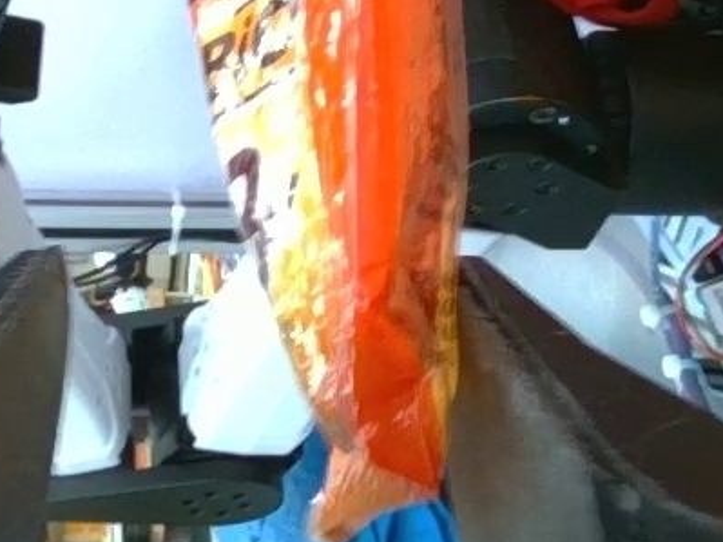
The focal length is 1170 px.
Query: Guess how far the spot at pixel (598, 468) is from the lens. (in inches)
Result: About 3.3 inches.
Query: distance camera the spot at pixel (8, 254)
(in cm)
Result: That's 40.3 centimetres.
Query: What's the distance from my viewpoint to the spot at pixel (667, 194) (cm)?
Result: Estimated at 38.3 centimetres.
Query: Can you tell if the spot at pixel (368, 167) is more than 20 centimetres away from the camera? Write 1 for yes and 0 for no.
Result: 0
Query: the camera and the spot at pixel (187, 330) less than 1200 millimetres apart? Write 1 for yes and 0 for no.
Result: 1
